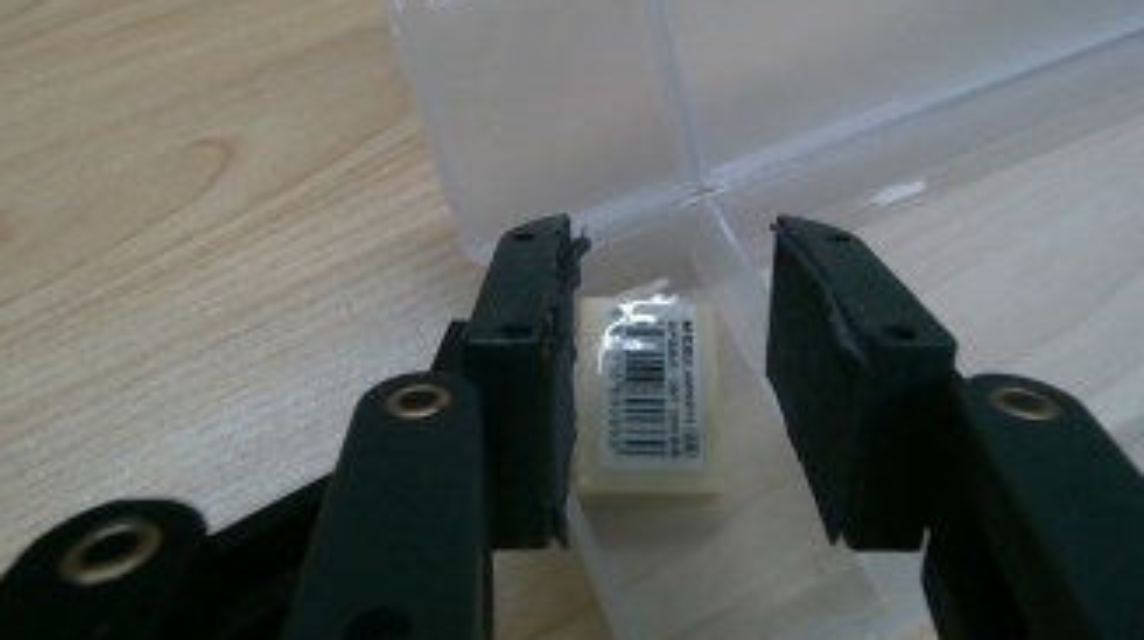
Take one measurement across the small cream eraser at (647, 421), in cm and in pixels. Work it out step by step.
Real span ≈ 3.1 cm
Opposite edges: (647, 299), (647, 491)
Apparent span = 491 - 299 = 192 px
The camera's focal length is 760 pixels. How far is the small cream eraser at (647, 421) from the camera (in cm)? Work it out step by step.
Depth = focal length × real span / apparent span = 760 × 3.1 / 192 = 12.3 cm
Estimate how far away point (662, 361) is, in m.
0.119
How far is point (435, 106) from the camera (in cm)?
11.4
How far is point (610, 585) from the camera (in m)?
0.120
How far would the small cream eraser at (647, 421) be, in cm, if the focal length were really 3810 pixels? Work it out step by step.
Depth = focal length × real span / apparent span = 3810 × 3.1 / 192 = 61.5 cm
